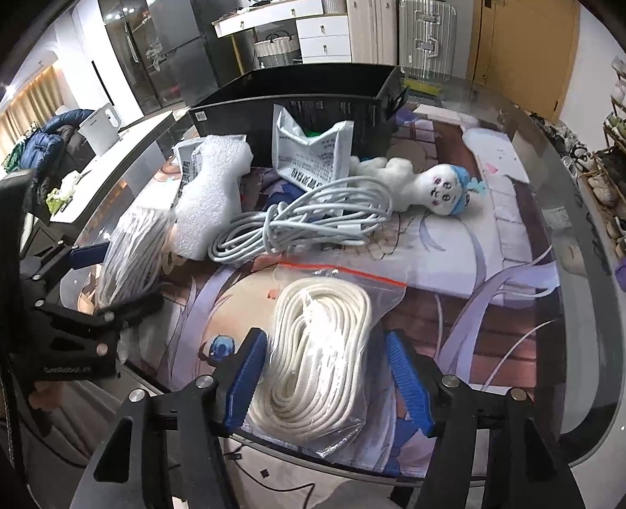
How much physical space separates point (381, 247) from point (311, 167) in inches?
2.91

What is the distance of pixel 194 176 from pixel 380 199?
14.9 cm

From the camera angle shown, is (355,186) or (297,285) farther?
(355,186)

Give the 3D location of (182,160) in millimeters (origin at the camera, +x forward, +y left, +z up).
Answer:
(179, 111, 82)

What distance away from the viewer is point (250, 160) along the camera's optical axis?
0.563 feet

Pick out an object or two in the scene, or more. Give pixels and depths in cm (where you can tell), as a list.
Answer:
- shoe rack (613,163)
- small white plush doll (428,187): 14.9 cm
- round glass table (577,276)
- suitcase (424,39)
- printed anime mat (496,244): 14.5 cm
- black box (308,99): 14.3 cm

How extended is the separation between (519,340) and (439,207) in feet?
0.345

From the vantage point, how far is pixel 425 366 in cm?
7.8

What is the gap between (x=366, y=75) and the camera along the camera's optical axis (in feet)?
0.663

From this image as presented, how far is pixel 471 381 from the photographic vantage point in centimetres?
10.1

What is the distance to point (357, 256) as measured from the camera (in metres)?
0.155

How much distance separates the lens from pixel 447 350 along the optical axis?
114 millimetres

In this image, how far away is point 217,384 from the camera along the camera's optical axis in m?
0.072

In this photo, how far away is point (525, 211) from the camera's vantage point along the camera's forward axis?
0.157 metres

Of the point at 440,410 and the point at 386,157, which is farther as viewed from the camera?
the point at 386,157

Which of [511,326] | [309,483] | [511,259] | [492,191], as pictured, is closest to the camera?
[309,483]

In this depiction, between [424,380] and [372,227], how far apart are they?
99mm

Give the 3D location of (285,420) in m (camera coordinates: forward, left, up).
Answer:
(0.091, 0.013, -0.072)
